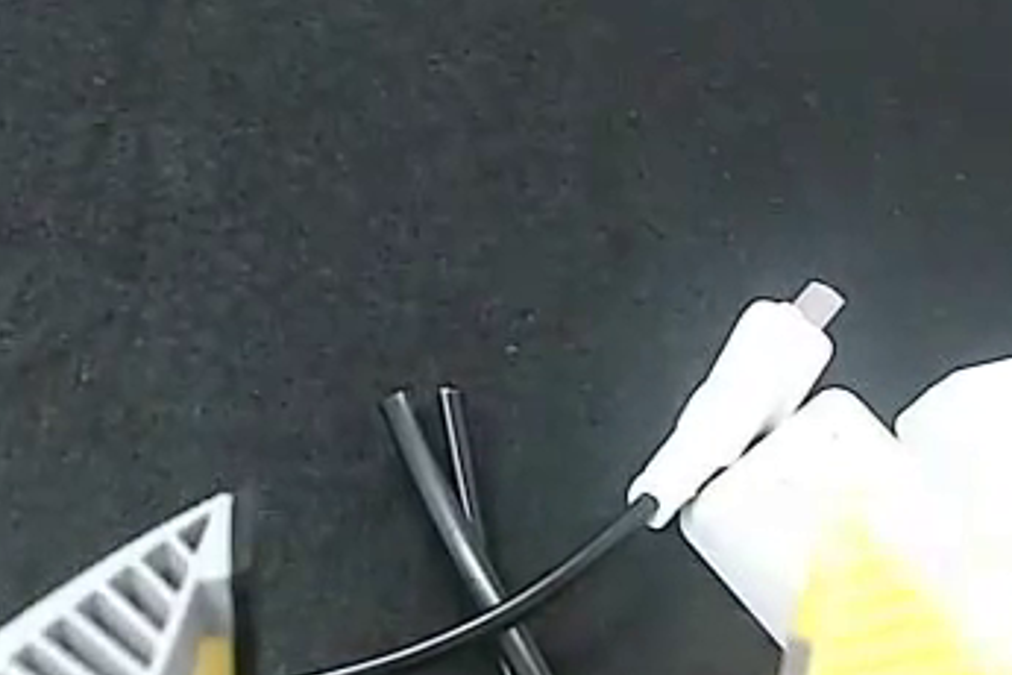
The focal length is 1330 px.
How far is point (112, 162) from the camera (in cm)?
22.9
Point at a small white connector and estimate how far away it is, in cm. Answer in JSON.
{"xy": [746, 400], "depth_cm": 20.1}
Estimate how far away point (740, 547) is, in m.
0.193
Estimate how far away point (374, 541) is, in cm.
20.2
